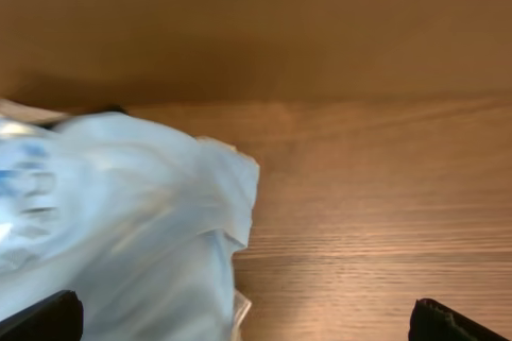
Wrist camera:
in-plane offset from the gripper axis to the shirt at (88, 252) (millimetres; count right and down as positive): (-79, 32)
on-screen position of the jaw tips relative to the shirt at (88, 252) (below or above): below
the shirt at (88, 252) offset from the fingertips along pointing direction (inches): 2.7
